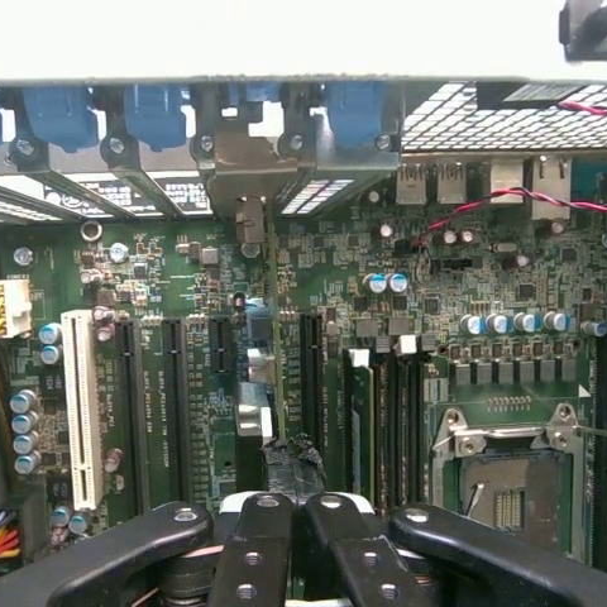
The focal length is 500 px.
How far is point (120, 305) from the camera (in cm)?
22.2
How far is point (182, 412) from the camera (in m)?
0.23
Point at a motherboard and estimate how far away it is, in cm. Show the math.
Location: (425, 354)
Edges: (11, 354), (594, 374)
Apparent size = √((594 - 11)² + (374 - 354)²) = 583 px
Real size ≈ 27.2 cm
Depth = focal length · real size / apparent size = 500 · 27.2 / 583 = 23.3 cm
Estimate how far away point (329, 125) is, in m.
0.11
